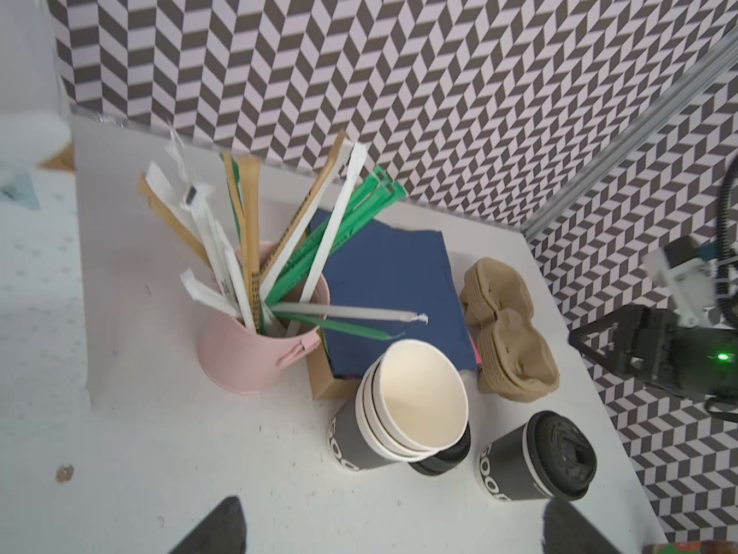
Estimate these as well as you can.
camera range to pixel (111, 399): 31.2 cm.
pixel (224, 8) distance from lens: 42.4 cm.
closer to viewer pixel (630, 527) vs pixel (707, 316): Pixel (707, 316).
